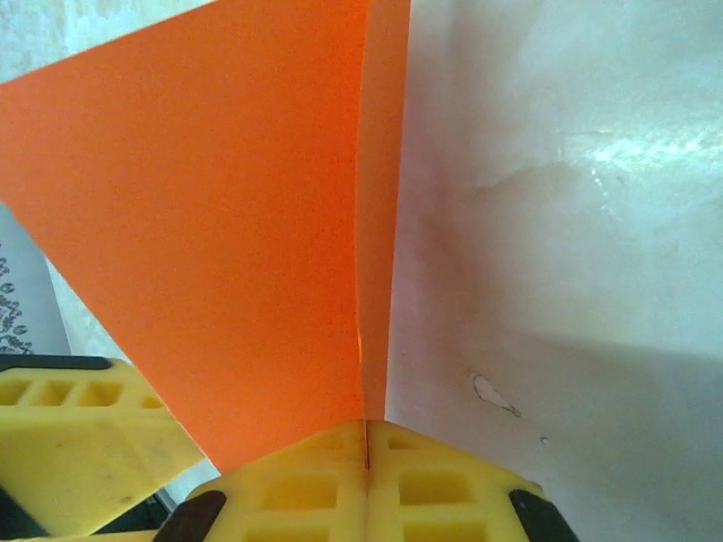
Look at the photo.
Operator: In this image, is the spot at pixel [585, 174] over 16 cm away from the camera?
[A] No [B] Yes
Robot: [A] No
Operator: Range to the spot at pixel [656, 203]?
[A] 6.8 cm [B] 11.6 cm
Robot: [A] 6.8 cm
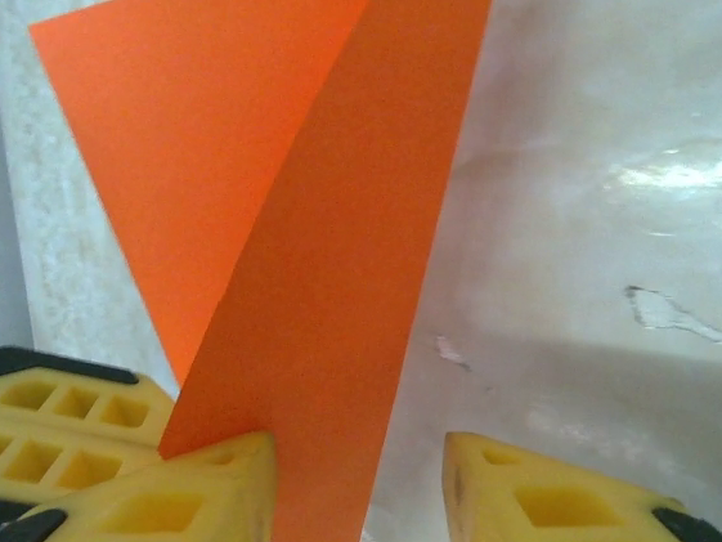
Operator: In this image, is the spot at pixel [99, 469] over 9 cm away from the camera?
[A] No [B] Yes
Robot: [B] Yes
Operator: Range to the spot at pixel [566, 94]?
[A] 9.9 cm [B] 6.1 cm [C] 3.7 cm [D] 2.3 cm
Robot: [A] 9.9 cm
